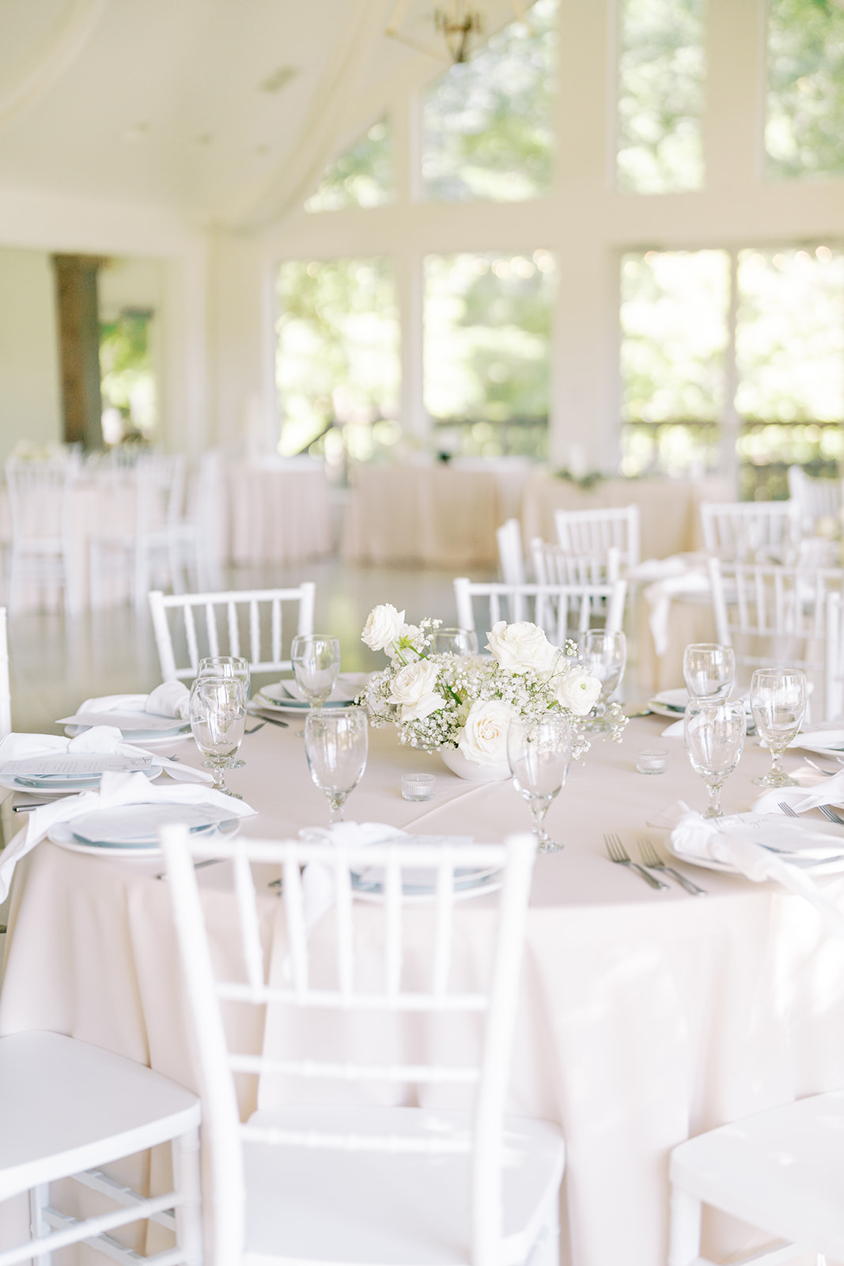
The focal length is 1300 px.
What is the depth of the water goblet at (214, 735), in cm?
210.9
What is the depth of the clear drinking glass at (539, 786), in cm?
178.3
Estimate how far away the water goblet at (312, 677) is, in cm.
247.5
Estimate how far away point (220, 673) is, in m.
2.326
